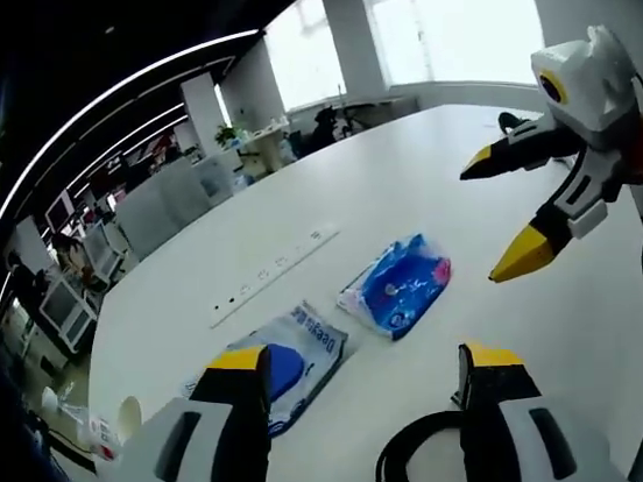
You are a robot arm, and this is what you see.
Q: For this image, determine the depth of the spot at pixel (423, 270). Use a full sentence.
A: The estimated depth of the spot at pixel (423, 270) from the camera is 30.1 cm.
Q: Give me the direct distance from the spot at pixel (303, 434) to the spot at pixel (337, 236). Use a full sentence.
A: Measured in 3D, the distance from the spot at pixel (303, 434) to the spot at pixel (337, 236) is 33.4 cm.
Q: Compare the depth of the spot at pixel (340, 300) and the spot at pixel (337, 236). Which is farther? Use a full sentence.
A: Comparing the spot at pixel (337, 236) and the spot at pixel (340, 300), the more distant object is the spot at pixel (337, 236).
Q: Please compare the spot at pixel (433, 43) and the spot at pixel (425, 171) and say which is nearer to the camera. Use a full sentence.
A: Between the spot at pixel (433, 43) and the spot at pixel (425, 171), the lens is nearest to the spot at pixel (425, 171).
